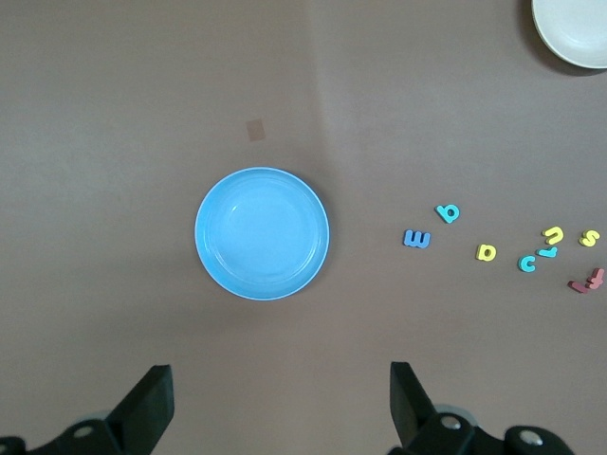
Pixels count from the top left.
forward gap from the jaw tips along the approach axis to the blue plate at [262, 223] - 15.7 in
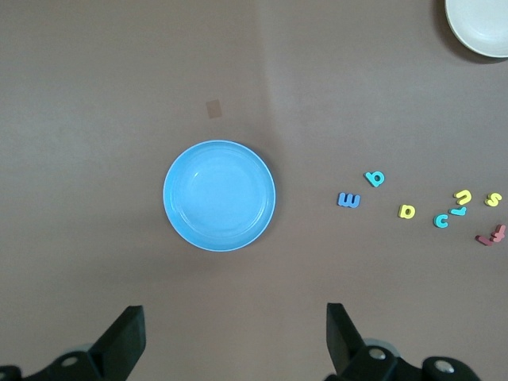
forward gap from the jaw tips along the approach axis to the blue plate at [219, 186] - 15.7 in
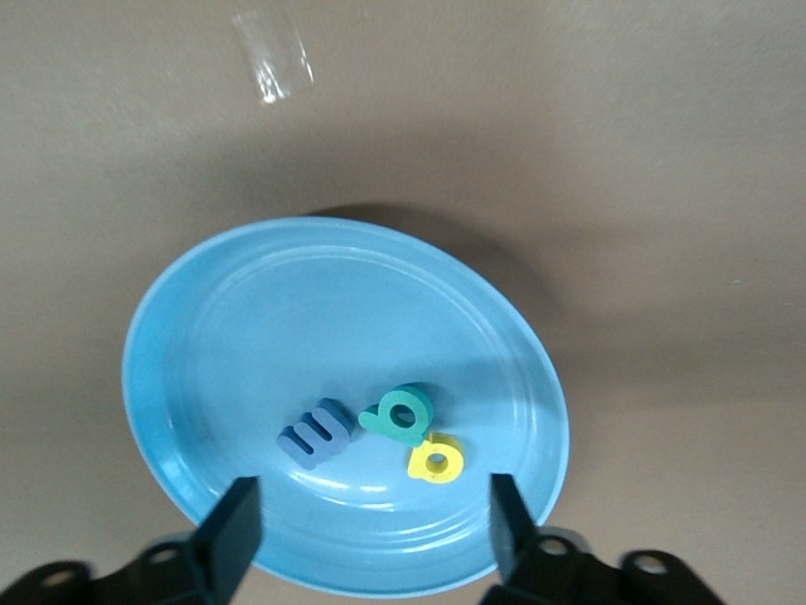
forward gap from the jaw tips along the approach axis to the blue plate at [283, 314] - 2.2 in
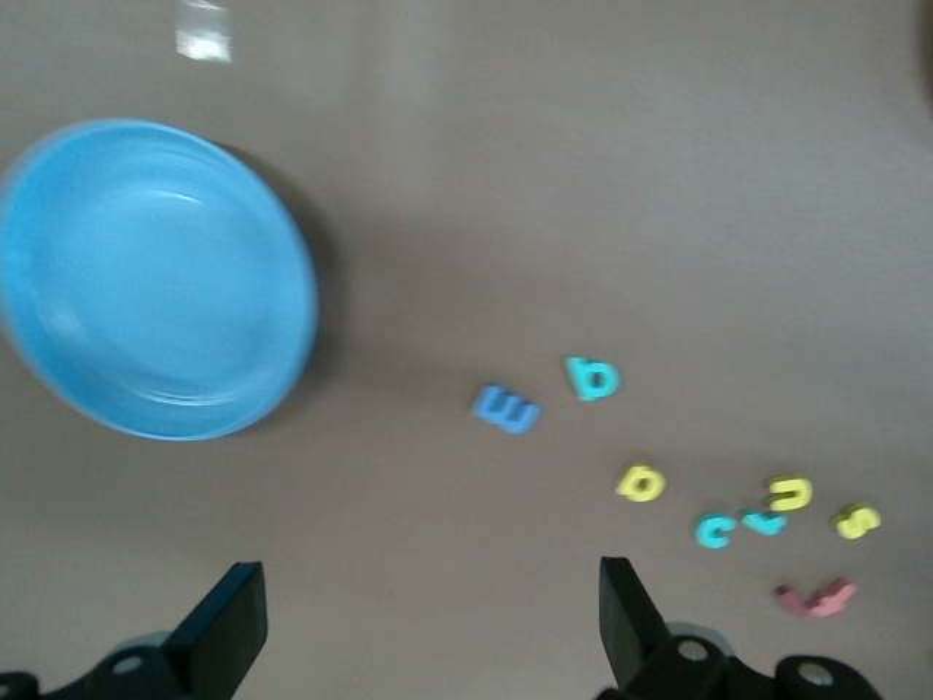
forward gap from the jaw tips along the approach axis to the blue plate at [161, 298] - 8.3 in
